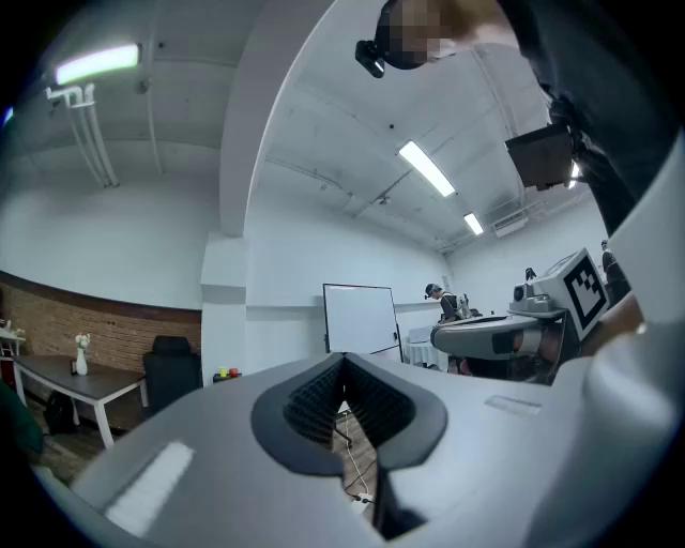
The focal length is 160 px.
**Which sits further from the lens, pixel (x=237, y=282) or pixel (x=323, y=280)?**
Pixel (x=323, y=280).

**Can you tell me whether pixel (x=287, y=293) or pixel (x=405, y=353) is closer to the camera?**
Pixel (x=287, y=293).

**camera to the whiteboard near (x=363, y=317) distance pls
A rough figure will do.**
2.0 m.

**How far is pixel (x=490, y=298) from where the picture was taken? A rough figure will do.**
3.7 m.

**How far off is the whiteboard near (x=363, y=317) from pixel (x=306, y=233)? A rough figure will do.**
1.4 m.

